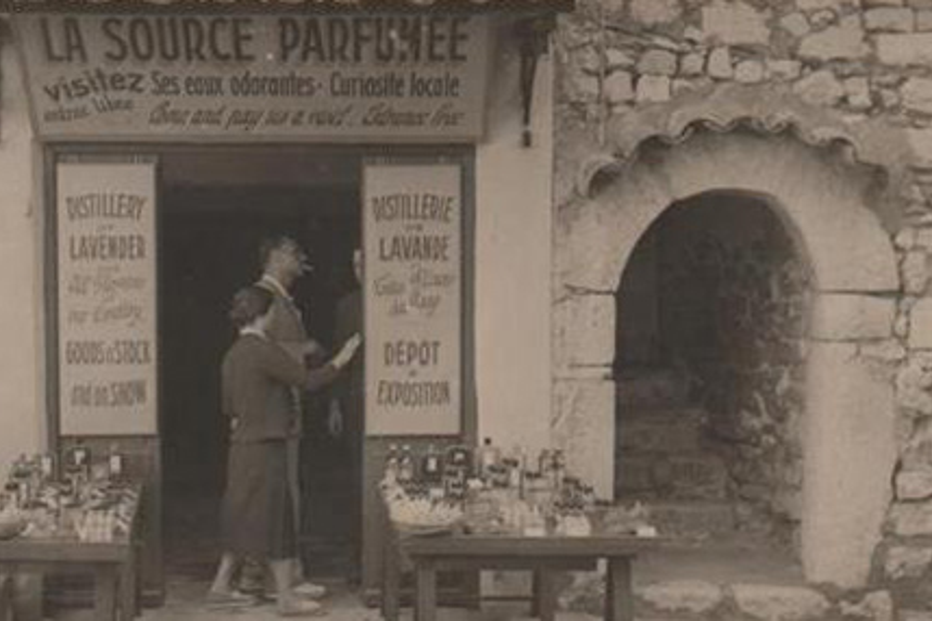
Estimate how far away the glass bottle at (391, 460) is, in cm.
750.8
